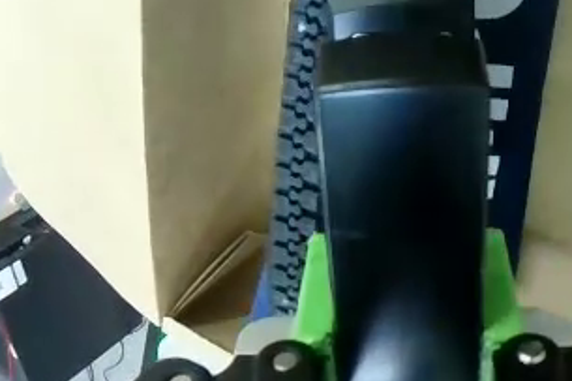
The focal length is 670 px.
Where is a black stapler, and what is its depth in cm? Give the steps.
Position in the image: (400, 207)
Edge pixels: (327, 237), (484, 237)
Size in the image = 484 - 327 = 157 px
Real size ~ 2.6 cm
Depth = focal length * real size / size in the image = 670 * 2.6 / 157 = 11.1 cm
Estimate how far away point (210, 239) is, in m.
0.284
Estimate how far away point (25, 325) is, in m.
1.596
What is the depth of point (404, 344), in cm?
11.1
